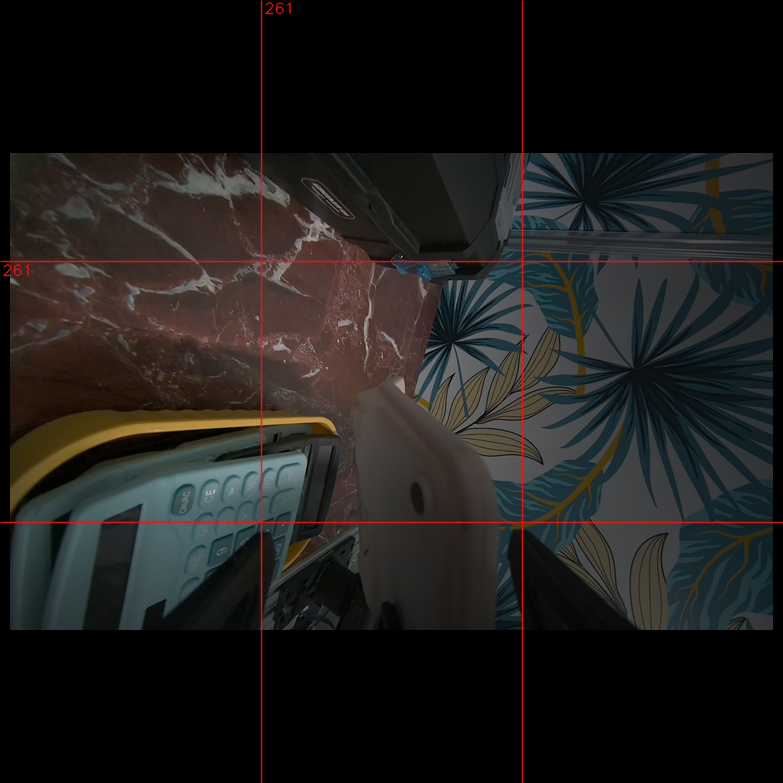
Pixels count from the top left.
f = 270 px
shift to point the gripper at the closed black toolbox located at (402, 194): Right 0.8 cm, up 12.1 cm
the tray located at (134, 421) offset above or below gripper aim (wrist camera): Up 0.7 cm
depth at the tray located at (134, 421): 14.9 cm
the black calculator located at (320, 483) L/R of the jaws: Left
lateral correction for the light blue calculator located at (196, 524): Left
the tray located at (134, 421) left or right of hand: Left
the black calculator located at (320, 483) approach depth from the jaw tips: 17.0 cm
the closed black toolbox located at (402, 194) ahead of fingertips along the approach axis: 17.9 cm
